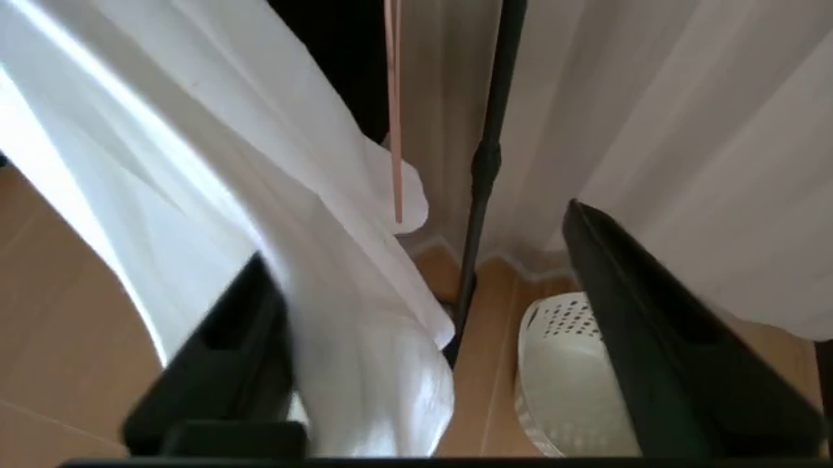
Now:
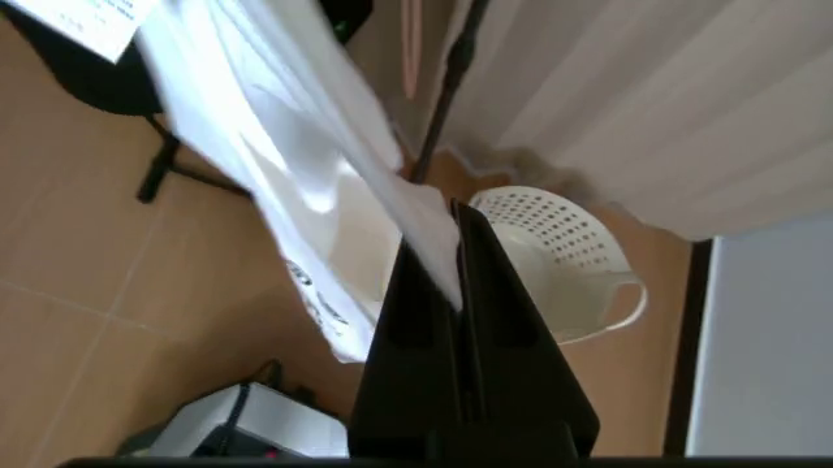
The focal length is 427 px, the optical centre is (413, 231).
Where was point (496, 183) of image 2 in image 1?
[555, 288]
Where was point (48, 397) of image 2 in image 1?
out of view
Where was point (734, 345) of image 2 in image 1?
out of view
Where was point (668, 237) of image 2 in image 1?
[777, 335]
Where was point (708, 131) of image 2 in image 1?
[800, 211]
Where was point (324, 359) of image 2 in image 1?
out of view
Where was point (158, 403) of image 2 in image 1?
out of view
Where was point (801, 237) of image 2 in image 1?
out of view
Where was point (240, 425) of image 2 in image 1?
out of view
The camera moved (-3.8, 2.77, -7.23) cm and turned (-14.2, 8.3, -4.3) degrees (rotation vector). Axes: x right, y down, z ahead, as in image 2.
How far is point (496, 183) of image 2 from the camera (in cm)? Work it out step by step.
Same point in image 1: (555, 288)
Lens distortion: small
Corrected for the turn = (555, 288) rotated by (14.2, -8.3, 4.3) degrees = (488, 189)
Parallax in x = 488 - 496 = -8 px, too small to triangulate
Depth by eye ≈ 145.2 cm
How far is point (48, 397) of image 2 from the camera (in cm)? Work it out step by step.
Same point in image 1: out of view, so can't triangulate
Depth by eye ≈ 111.6 cm
